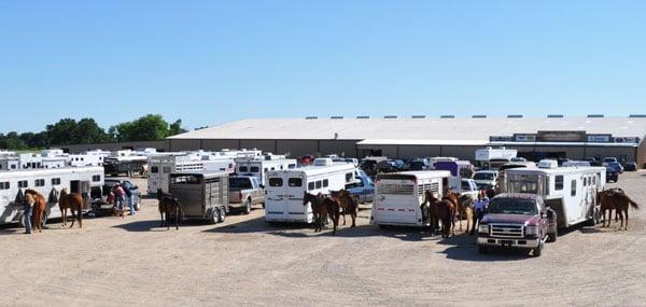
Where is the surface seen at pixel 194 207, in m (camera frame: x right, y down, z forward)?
(-4.60, 1.92, 25.69)

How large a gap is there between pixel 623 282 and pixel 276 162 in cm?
2482

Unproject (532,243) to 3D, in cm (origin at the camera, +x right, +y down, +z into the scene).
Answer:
(526, 227, 1805)

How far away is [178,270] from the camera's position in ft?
55.4

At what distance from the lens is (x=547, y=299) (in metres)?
13.7

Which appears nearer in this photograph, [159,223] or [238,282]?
[238,282]

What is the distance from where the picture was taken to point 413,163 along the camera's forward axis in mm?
58125

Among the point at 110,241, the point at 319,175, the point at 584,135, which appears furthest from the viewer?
the point at 584,135

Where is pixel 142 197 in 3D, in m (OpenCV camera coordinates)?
(-9.73, 2.38, 38.78)

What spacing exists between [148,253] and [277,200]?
255 inches

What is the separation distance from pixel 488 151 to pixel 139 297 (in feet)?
160

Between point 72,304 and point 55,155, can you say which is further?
point 55,155

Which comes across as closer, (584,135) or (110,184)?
(110,184)

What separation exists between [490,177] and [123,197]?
1893 cm

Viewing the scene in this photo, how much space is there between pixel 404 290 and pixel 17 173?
15.4 m

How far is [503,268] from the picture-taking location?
1683cm

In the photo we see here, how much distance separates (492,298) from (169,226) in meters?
14.4

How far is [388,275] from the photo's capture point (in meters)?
16.2

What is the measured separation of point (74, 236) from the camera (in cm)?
2272

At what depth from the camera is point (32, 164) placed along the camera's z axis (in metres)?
44.4

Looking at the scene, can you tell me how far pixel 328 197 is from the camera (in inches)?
937

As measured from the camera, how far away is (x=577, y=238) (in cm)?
2192

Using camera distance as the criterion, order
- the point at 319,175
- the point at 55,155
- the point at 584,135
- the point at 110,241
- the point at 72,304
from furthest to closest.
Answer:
the point at 584,135
the point at 55,155
the point at 319,175
the point at 110,241
the point at 72,304
